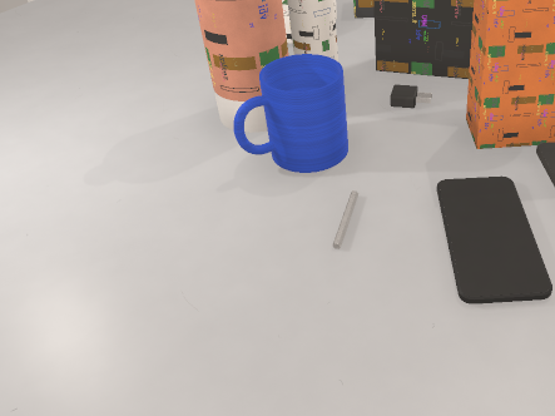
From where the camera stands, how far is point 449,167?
23.92 inches

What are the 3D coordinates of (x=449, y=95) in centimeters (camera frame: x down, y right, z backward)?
(-13.6, 20.6, -71.7)

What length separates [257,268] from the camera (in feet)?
1.750

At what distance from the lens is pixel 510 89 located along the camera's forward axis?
57.7 cm

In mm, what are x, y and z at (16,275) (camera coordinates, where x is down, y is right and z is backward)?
(56, -216, -569)

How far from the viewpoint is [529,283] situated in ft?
1.522

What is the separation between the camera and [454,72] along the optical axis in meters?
0.744

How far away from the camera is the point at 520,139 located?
2.013 ft

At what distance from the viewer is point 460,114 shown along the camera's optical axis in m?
0.682

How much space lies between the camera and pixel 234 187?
627mm

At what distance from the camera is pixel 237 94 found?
0.674 meters

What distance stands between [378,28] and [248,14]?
20.3 cm

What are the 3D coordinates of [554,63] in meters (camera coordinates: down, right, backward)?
(-0.141, 0.266, -0.556)
